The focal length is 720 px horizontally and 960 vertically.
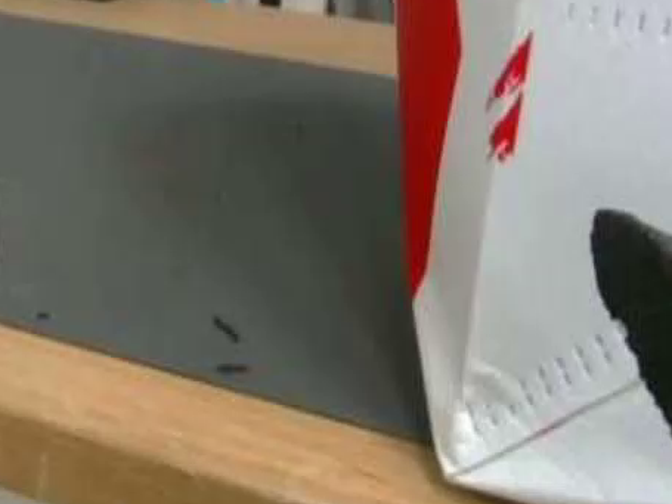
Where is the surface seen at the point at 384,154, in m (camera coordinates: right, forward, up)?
(0.028, 0.445, 0.045)

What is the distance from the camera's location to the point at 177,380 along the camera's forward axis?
24.9 cm

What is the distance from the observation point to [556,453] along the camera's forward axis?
0.204 m

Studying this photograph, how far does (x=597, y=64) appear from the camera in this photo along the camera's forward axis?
0.589 ft

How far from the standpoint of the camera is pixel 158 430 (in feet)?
0.751

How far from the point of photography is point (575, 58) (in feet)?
0.591

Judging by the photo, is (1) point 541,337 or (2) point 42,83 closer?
(1) point 541,337

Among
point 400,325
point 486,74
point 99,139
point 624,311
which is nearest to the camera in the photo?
point 624,311

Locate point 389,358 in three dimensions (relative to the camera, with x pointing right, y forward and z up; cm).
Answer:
(1.9, 27.5, -3.0)

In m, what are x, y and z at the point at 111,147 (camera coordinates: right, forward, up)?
(-0.129, 0.400, 0.045)

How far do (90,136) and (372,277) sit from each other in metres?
0.191

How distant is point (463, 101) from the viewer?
7.81 inches

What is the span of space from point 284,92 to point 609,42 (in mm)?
369

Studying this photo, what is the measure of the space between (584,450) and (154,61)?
17.10 inches

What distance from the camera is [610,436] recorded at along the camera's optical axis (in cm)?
19.9

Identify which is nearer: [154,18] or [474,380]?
[474,380]

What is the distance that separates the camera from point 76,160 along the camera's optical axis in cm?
37.8

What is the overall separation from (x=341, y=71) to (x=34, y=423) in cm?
41.3

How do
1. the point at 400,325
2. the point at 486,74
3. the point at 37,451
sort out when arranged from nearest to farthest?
the point at 486,74 < the point at 37,451 < the point at 400,325

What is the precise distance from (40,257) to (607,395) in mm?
221

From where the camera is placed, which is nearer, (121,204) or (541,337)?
(541,337)

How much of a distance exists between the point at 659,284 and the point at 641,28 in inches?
3.04

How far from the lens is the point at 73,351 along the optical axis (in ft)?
0.828
